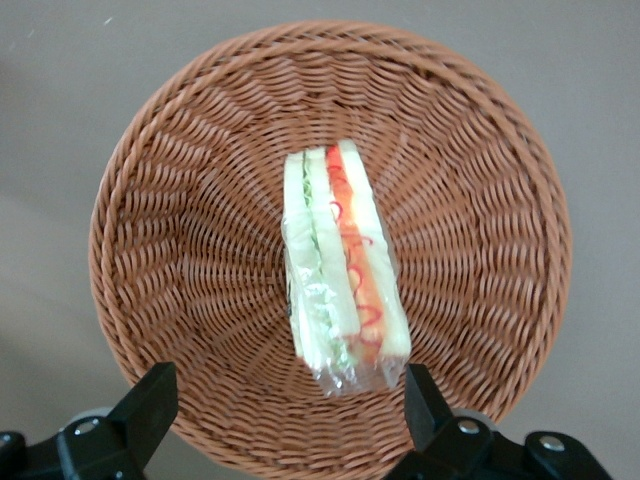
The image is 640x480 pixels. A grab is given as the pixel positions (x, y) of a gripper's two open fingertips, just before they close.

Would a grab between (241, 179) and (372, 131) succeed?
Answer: No

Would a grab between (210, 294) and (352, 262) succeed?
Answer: No

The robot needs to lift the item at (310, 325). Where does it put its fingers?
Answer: [[274, 334], [420, 304]]

